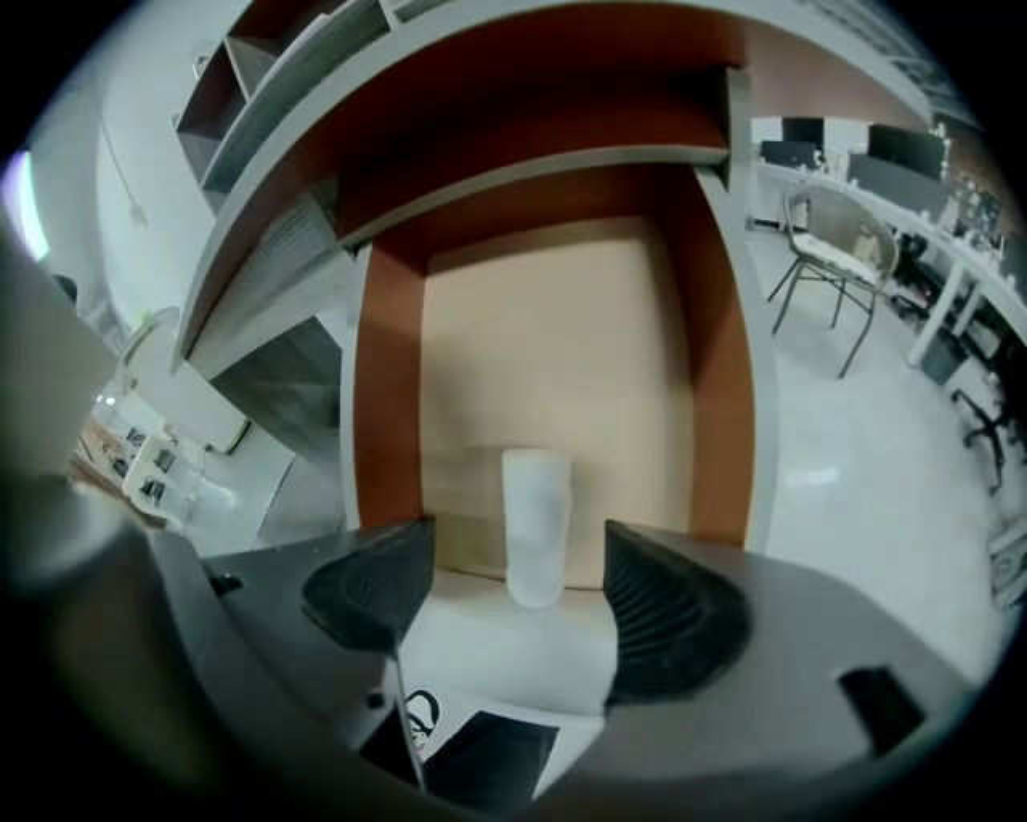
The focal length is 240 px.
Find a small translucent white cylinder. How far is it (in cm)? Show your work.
Location: (535, 522)
Edges: (503, 529), (568, 526)
Apparent size = √((568 − 503)² + (529 − 526)²) = 65 px
True size ≈ 2.9 cm
Depth = focal length × true size ÷ apparent size = 240 × 2.9 ÷ 65 = 10.7 cm
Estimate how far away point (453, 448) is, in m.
0.150
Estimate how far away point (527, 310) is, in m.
0.139
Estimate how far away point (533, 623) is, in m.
0.097
